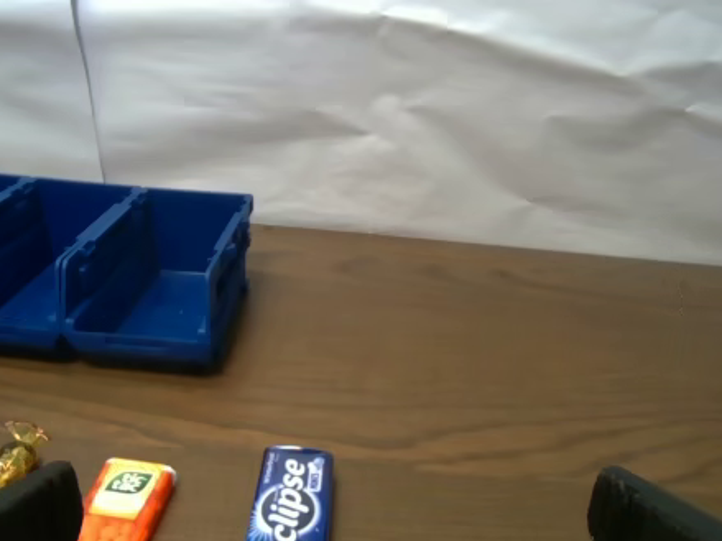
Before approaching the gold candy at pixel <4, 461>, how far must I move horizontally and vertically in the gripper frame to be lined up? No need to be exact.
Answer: left by 7 in and down by 5 in
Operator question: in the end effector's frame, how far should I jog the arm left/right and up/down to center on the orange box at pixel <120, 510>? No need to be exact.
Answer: left by 4 in and down by 6 in
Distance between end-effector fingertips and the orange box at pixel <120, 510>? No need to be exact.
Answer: 8 in
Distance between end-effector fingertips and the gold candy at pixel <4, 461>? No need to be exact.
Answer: 11 in
